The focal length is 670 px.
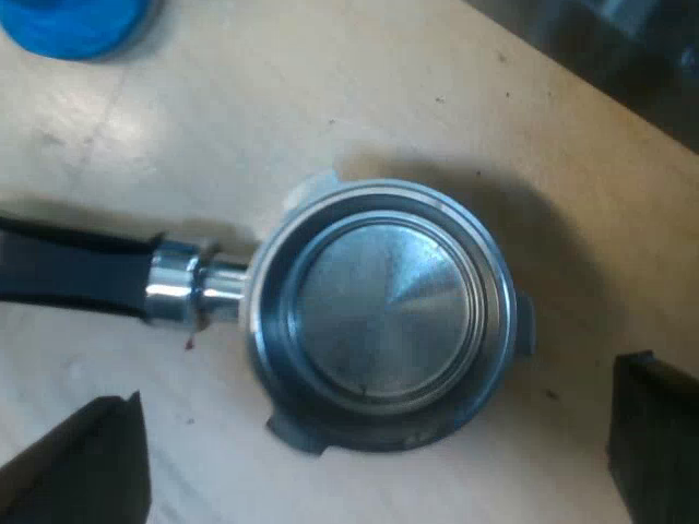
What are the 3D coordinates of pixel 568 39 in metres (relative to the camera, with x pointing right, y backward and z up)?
(0.051, -0.165, 0.058)

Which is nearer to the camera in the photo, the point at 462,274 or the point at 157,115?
the point at 462,274

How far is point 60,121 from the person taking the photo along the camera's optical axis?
193 mm

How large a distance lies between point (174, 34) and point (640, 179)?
0.13 m

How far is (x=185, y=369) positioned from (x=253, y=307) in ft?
0.20

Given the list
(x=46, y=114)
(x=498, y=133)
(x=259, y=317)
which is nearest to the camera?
(x=259, y=317)

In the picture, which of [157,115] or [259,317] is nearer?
[259,317]

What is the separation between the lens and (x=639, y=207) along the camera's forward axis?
0.554 feet

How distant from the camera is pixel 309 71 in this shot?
0.18 metres

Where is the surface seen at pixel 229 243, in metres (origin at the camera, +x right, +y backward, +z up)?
(-0.037, -0.190, 0.009)

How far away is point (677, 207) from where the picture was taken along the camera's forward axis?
0.17 meters

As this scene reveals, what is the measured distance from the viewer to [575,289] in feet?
0.57

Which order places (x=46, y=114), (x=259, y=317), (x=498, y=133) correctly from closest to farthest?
(x=259, y=317) → (x=498, y=133) → (x=46, y=114)

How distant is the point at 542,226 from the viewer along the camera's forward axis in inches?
6.85

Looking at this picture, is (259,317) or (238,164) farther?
(238,164)

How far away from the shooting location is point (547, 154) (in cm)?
17.1

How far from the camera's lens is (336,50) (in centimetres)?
17.6

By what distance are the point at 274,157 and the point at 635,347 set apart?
0.11m

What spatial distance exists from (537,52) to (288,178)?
72 mm

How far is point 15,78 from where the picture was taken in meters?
0.19

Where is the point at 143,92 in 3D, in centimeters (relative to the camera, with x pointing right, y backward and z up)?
(-6.0, -18.7, 5.1)

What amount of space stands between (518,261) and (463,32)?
0.06 meters

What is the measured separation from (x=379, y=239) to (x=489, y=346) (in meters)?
0.04
